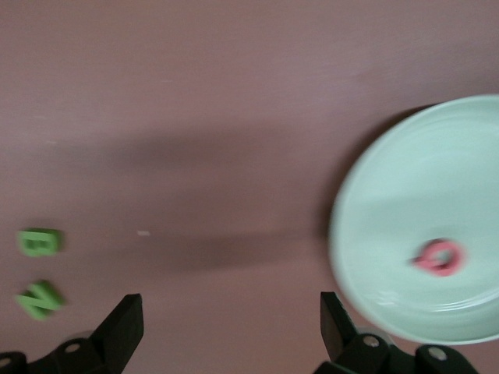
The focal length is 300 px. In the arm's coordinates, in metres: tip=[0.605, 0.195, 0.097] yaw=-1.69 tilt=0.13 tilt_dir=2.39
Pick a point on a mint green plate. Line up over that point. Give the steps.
Mint green plate: pixel (423, 185)
Going straight down, the gripper lands at: (246, 232)
Offset right in the picture ≈ 0.143 m
Offset up in the picture ≈ 0.043 m
Picture right, in the arm's axes = (cos(yaw), sin(yaw)) = (cos(-1.69), sin(-1.69)) = (-0.119, -0.993)
Picture up, in the arm's axes = (-sin(yaw), cos(yaw)) = (0.993, -0.119)
Move = offset right * picture right + offset up * picture up = 0.143 * (-0.119, -0.993) + 0.043 * (0.993, -0.119) = (0.026, -0.147) m
Target = tip + move = (0.605, 0.195) + (0.026, -0.147) = (0.631, 0.048) m
Distance to move = sqrt(0.026^2 + (-0.147)^2) = 0.149 m
Lined up to begin with (within 0.02 m)? 0.149 >= 0.02, so no
